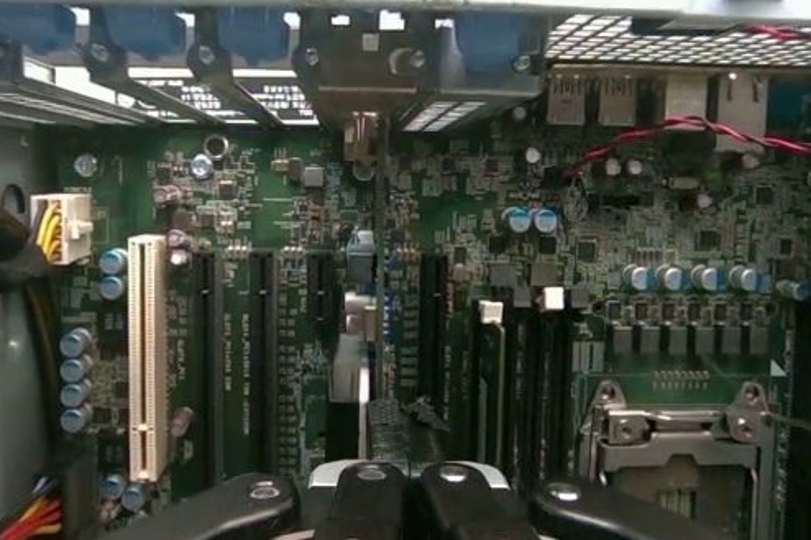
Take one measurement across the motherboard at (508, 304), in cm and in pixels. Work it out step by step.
True size ≈ 27.3 cm
Endpoints: (63, 290), (796, 314)
Apparent size = √((796 - 63)² + (314 - 290)²) = 733 px
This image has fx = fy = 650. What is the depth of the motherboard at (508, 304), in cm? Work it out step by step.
Distance from the camera = focal length · true size / apparent size = 650 · 27.3 / 733 = 24.2 cm
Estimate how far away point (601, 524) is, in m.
0.092
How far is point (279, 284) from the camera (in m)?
0.236
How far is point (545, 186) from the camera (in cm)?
23.7
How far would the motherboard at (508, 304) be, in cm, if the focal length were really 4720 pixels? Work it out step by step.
Distance from the camera = focal length · true size / apparent size = 4720 · 27.3 / 733 = 175.8 cm
